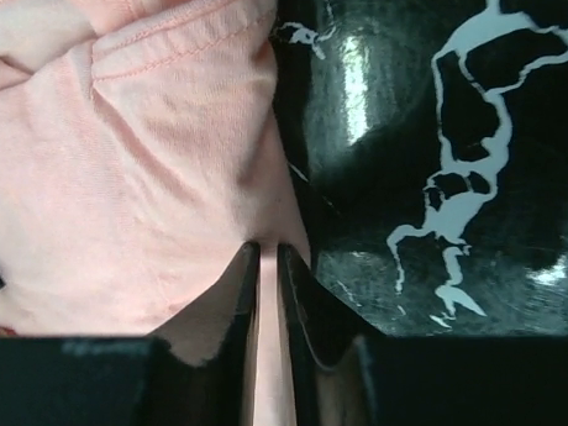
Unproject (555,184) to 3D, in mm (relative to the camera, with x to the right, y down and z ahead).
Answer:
(61, -6, 109)

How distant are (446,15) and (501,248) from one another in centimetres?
5.9

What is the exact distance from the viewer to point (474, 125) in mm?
111

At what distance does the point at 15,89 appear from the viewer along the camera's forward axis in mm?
176

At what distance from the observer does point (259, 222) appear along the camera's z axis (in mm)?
143

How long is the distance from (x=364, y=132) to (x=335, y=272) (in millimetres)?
49

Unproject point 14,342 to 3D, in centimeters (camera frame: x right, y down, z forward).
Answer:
(-2.0, 0.9, 3.5)

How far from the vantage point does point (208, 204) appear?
5.67 inches

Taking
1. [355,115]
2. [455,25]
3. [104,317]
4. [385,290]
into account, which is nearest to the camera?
[455,25]

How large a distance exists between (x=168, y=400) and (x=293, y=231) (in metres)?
0.105

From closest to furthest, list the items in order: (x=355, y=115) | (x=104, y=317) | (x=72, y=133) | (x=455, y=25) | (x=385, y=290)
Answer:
1. (x=455, y=25)
2. (x=355, y=115)
3. (x=385, y=290)
4. (x=72, y=133)
5. (x=104, y=317)

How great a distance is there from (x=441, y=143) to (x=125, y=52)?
3.34 inches

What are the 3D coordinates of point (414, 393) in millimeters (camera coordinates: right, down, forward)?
(9, 12, 33)

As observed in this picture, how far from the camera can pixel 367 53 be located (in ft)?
0.378

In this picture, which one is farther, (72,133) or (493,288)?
(72,133)

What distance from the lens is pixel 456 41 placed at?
10.4 centimetres

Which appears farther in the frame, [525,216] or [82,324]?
[82,324]

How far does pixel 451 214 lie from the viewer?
125 millimetres

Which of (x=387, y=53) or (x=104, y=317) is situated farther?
(x=104, y=317)

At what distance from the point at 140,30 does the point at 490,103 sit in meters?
0.087

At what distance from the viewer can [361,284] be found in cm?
15.1

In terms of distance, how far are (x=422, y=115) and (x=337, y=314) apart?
0.177 feet

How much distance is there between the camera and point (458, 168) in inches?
4.65
